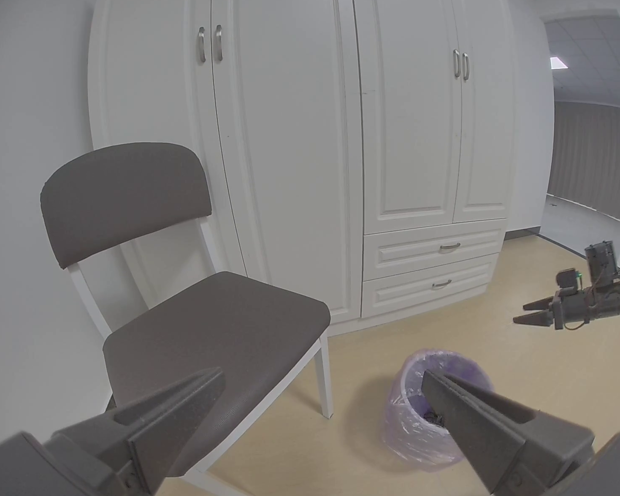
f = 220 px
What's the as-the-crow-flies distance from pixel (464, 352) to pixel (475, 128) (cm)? 87.3
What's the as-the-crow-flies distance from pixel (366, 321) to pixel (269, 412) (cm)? 52.7
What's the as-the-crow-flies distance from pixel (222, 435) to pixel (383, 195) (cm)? 71.5
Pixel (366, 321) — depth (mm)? 888
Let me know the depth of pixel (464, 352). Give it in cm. 69.1
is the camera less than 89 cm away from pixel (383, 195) Yes
